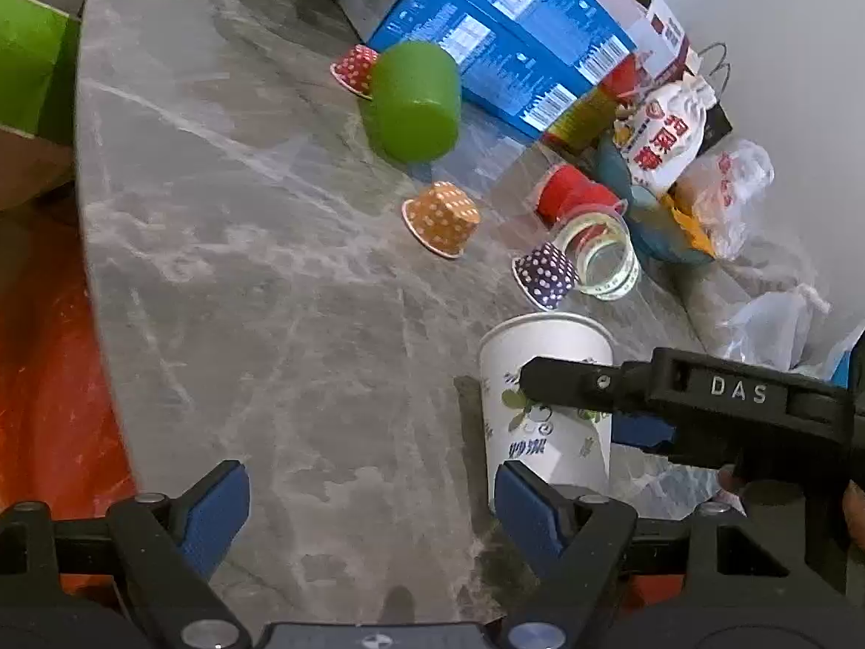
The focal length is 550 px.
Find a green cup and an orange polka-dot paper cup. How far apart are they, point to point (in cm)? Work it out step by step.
Green cup: at (415, 78), depth ≈ 35.9 cm
Orange polka-dot paper cup: at (443, 218), depth ≈ 32.5 cm
Offset across the image ≈ 11.4 cm
Depth offset = 35.9 − 32.5 = 3.4 cm
Total distance = √(offset across the image² + depth offset²) = √(11.4² + 3.4²) = 11.9 cm
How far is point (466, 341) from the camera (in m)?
0.302
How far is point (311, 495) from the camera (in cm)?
18.8
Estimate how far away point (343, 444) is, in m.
0.210
